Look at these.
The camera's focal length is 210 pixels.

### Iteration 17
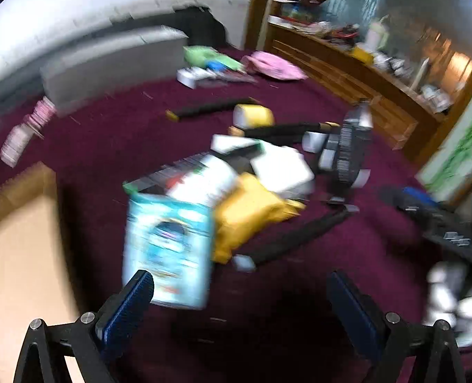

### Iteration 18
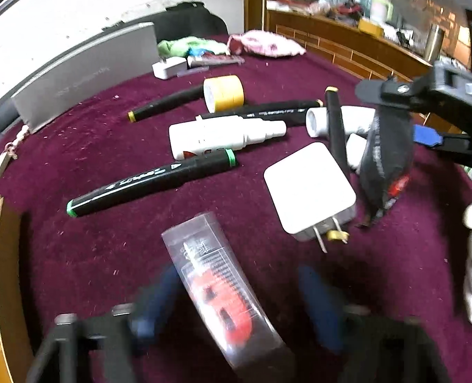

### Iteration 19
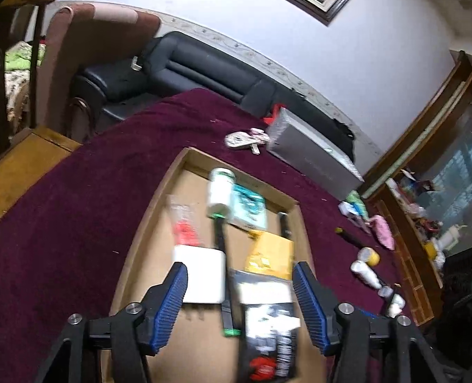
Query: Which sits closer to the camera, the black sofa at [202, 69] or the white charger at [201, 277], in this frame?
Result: The white charger.
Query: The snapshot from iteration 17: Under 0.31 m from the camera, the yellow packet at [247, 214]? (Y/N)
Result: Y.
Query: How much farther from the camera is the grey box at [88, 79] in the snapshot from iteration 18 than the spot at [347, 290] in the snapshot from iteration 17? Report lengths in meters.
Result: 0.194 m.
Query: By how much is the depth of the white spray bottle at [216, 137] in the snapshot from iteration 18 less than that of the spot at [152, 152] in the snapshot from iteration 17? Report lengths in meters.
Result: 0.062 m.
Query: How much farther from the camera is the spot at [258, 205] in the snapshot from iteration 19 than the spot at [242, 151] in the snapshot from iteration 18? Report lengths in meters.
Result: 0.126 m.
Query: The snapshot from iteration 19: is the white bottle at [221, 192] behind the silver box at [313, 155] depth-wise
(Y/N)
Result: N.
